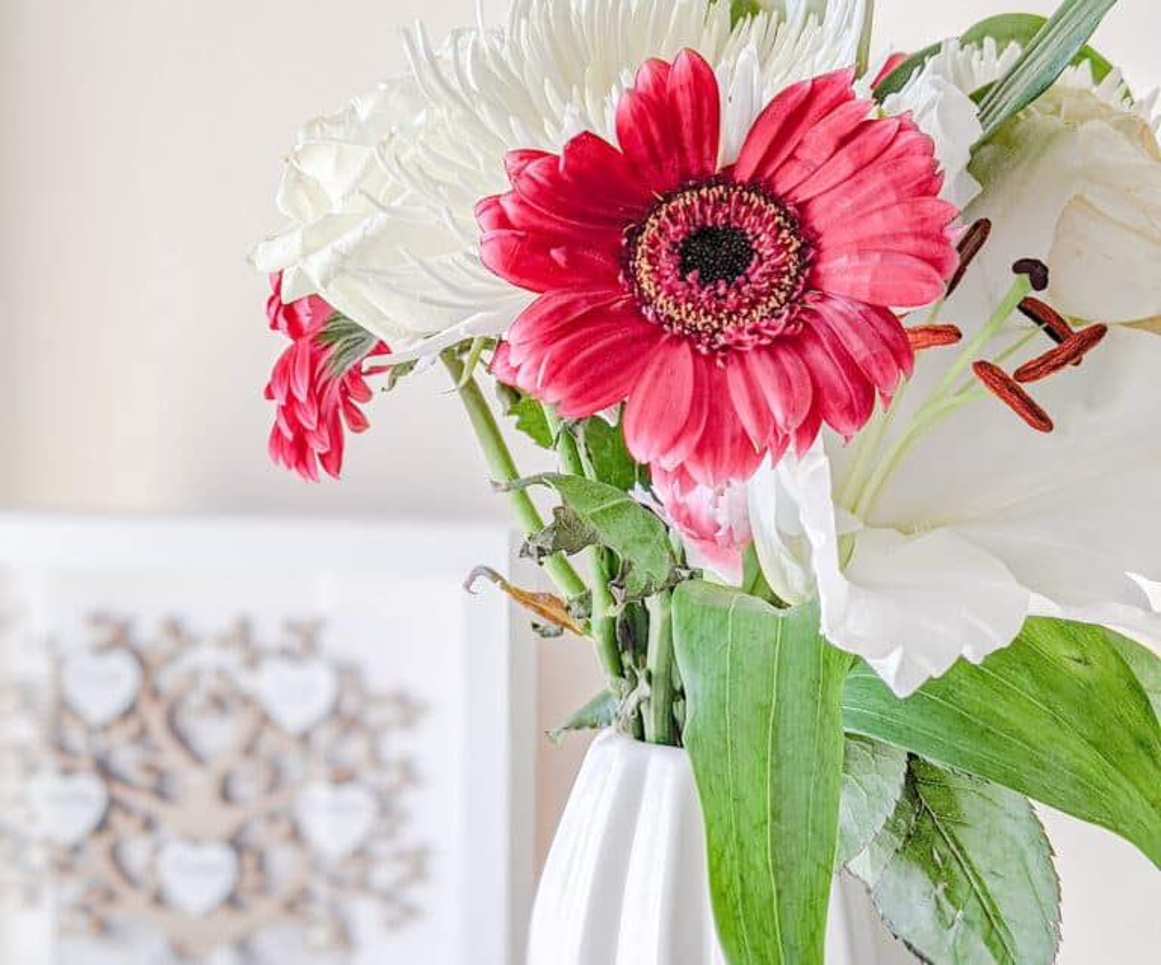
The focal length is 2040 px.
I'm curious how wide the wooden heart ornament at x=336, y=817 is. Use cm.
about 2.8 cm
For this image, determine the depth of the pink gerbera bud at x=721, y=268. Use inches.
about 15.3 in
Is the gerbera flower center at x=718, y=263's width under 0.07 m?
yes
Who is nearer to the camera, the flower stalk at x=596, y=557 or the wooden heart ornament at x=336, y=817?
the flower stalk
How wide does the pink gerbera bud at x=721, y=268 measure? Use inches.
about 3.4 in
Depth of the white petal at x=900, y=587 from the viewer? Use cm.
about 39.7 cm
